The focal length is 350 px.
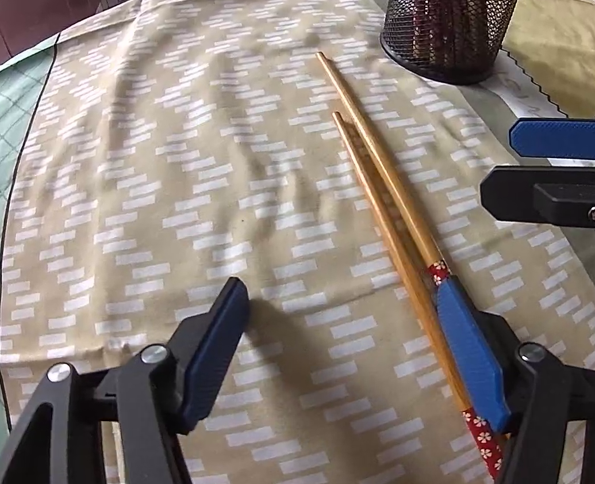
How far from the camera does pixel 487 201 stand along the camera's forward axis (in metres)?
0.10

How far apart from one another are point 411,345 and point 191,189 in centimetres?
11.3

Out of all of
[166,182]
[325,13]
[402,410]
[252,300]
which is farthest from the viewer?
[325,13]

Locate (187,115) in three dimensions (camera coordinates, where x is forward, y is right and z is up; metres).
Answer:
(0.175, -0.060, 0.065)

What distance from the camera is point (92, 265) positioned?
0.14 meters

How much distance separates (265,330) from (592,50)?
0.38 m

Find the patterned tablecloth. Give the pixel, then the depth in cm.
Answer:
(137, 168), 16.0 cm

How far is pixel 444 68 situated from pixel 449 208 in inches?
3.82

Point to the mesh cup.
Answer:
[453,13]

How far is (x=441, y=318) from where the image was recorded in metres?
0.11

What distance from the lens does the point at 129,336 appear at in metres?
0.12

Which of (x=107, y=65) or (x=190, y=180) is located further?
(x=107, y=65)

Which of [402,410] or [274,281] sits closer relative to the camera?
[402,410]

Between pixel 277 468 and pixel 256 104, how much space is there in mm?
168

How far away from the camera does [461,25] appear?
0.15 meters

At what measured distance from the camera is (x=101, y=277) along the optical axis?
134 millimetres

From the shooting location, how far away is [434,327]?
12.1cm

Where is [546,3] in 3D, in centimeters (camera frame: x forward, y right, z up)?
(26.4, 28.7, 27.2)

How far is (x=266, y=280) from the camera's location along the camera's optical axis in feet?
0.44
